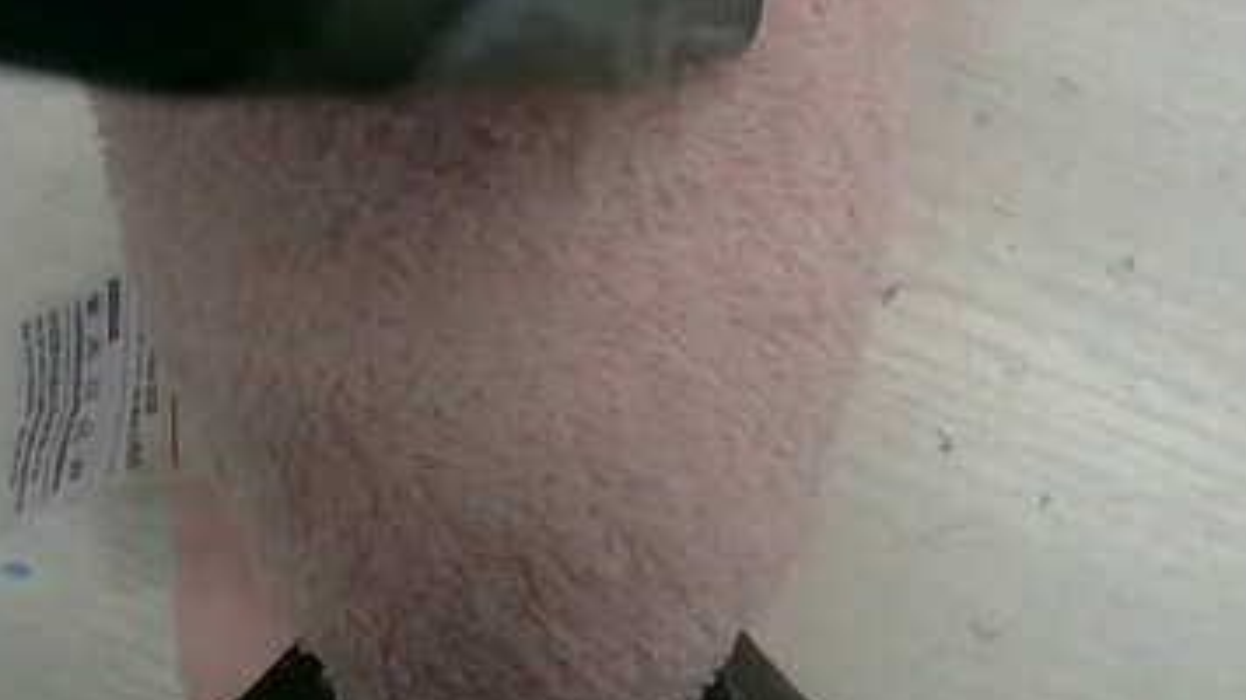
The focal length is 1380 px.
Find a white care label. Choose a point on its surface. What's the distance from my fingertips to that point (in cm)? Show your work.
Where the fingertips would meet: pixel (533, 628), depth ≈ 14.9 cm
White care label: pixel (103, 404), depth ≈ 18.0 cm
Forward = object depth − fingertip depth = 18.0 − 14.9 = 3.1 cm
Right of the fingertips ≈ -5.6 cm
Down from the fingertips ≈ -2.6 cm
Straight-line distance = √(forward² + right² + down²) = √(3.1² + (-5.6)² + (-2.6)²) = 6.9 cm
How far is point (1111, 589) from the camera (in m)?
0.170
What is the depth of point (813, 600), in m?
0.173
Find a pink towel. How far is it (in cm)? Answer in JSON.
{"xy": [512, 355], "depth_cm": 10.5}
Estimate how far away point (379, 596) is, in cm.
10.9
